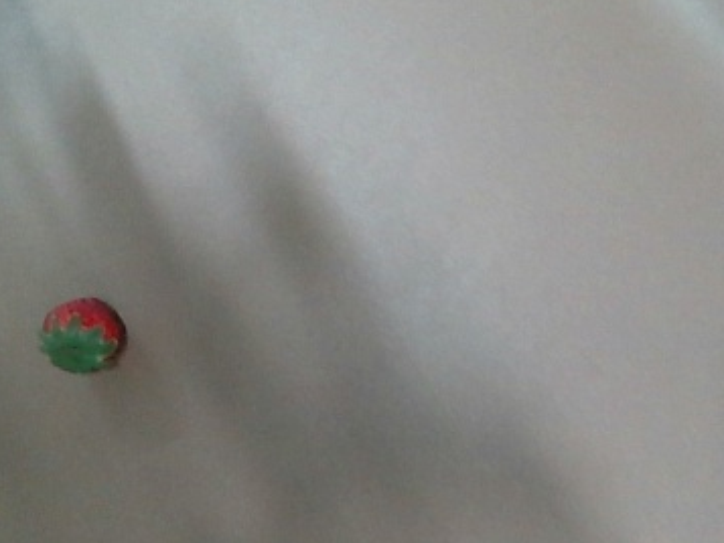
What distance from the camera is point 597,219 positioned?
0.312 meters

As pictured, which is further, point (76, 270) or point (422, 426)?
point (76, 270)

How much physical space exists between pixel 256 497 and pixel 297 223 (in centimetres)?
11.9

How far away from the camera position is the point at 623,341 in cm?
29.1

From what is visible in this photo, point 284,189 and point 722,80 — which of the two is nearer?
point 722,80

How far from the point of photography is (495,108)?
0.344 m

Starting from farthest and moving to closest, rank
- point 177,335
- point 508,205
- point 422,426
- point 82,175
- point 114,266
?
1. point 82,175
2. point 114,266
3. point 177,335
4. point 508,205
5. point 422,426

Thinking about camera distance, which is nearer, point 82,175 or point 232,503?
point 232,503

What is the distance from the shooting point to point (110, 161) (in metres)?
0.395

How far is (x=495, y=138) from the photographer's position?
0.339m

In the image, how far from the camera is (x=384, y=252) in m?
0.334

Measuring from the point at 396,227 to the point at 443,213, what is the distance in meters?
0.021

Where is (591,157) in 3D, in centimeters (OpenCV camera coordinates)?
(9.5, -4.7, 32.3)

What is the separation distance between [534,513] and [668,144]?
6.22 inches

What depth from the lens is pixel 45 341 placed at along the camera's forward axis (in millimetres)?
348

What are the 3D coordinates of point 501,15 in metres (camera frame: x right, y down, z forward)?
(0.064, -0.115, 0.362)

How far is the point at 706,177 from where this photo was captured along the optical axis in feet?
1.003

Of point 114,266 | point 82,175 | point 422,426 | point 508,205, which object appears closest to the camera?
point 422,426

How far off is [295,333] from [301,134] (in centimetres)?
9.5

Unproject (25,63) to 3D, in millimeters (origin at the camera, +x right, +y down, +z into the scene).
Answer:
(-173, -106, 437)

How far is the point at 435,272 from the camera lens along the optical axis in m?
0.324

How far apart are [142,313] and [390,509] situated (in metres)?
0.144

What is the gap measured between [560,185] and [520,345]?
0.070 metres
